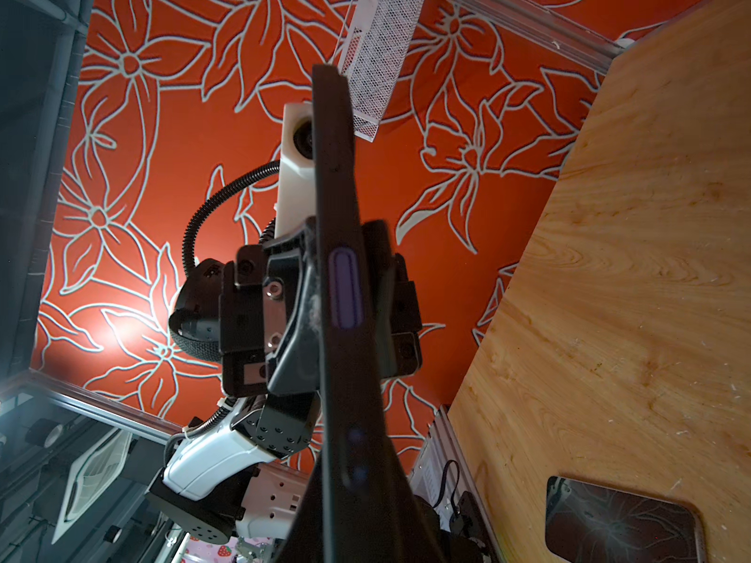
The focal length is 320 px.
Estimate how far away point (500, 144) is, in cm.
63.4
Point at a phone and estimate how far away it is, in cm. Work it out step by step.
Pixel: (604, 524)
Opposite edges: (546, 519), (699, 519)
Span in pixels = 699 − 546 = 153 px
True span ≈ 14.4 cm
Distance from the camera = focal length × true span ÷ span in pixels = 320 × 14.4 ÷ 153 = 30.1 cm
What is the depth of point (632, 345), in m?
0.343
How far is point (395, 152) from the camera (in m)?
0.640
